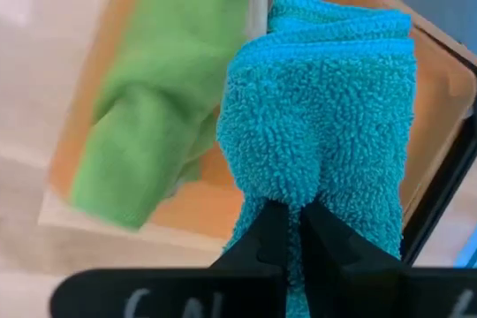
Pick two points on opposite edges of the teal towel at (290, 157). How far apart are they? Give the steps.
Physical size ≈ 6.6 cm
Edges: (223, 150), (404, 169)
Size in the image = sqrt((404 - 223)^2 + (169 - 150)^2) = 182 px
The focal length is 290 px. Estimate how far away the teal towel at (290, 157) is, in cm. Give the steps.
Distance from the camera = focal length * physical size / size in the image = 290 * 6.6 / 182 = 10.5 cm
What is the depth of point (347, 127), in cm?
9.9
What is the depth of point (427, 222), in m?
0.33
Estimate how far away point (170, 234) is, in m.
0.26
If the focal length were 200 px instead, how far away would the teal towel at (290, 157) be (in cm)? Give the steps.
Distance from the camera = focal length * physical size / size in the image = 200 * 6.6 / 182 = 7.3 cm
